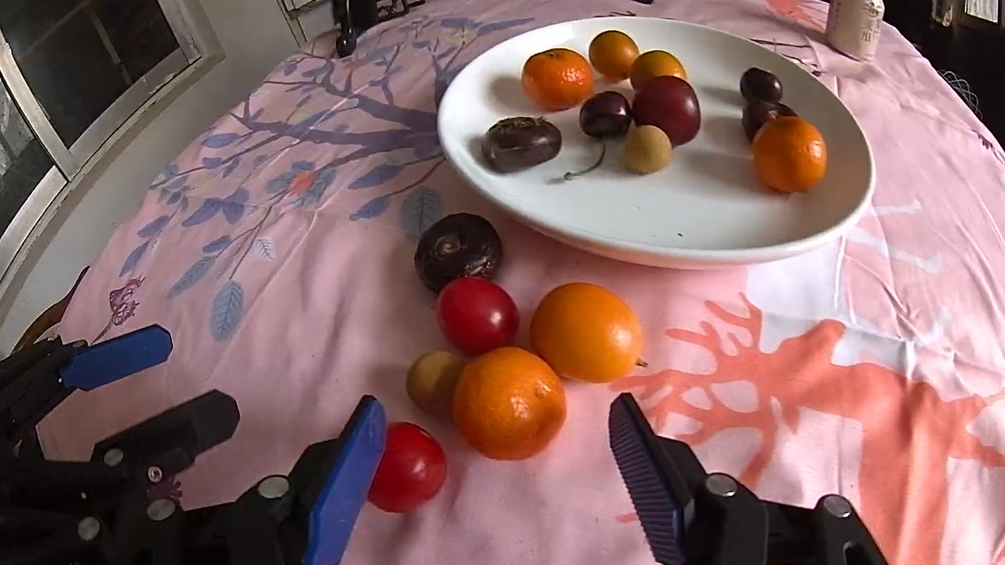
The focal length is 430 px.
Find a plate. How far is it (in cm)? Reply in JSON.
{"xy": [704, 211], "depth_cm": 18.7}
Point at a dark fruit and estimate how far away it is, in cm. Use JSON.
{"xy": [457, 246], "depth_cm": 18.3}
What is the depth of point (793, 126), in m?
0.161
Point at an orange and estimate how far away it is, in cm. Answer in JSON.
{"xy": [507, 402], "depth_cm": 12.7}
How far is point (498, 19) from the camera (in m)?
0.386
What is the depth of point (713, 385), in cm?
14.5
